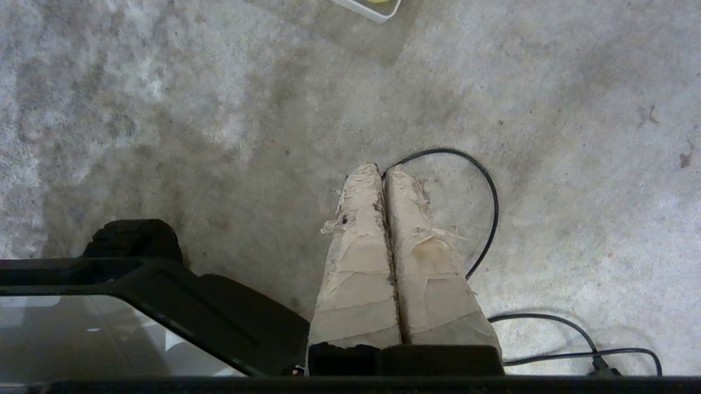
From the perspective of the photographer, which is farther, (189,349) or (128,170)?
(128,170)

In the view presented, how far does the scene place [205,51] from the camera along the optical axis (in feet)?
1.598

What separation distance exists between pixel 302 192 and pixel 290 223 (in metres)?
0.052

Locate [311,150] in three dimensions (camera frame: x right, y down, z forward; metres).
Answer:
(-0.058, -0.070, 0.509)

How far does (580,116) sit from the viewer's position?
1.576ft

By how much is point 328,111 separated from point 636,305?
0.569 m

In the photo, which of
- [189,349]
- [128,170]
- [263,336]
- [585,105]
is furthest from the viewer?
[128,170]

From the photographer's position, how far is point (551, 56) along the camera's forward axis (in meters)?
0.465

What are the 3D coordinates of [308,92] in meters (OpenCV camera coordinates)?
(-0.060, -0.148, 0.492)

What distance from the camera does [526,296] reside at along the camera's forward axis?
54.4cm

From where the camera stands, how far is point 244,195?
52.9 centimetres

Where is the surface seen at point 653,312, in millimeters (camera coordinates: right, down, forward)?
(483, 182, 553)

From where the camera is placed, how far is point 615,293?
545mm

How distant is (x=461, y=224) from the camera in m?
0.521

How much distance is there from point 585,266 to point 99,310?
24.32 inches

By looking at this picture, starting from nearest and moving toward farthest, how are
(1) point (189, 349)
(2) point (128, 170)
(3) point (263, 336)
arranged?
(1) point (189, 349), (3) point (263, 336), (2) point (128, 170)

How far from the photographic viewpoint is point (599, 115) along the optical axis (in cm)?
47.9

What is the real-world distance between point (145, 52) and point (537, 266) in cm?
65.2

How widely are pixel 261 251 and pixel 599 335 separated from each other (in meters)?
0.561

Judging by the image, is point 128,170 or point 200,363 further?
point 128,170

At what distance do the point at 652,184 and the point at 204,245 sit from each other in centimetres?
67.7

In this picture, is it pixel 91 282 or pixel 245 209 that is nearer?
pixel 91 282

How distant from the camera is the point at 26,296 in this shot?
28.7cm
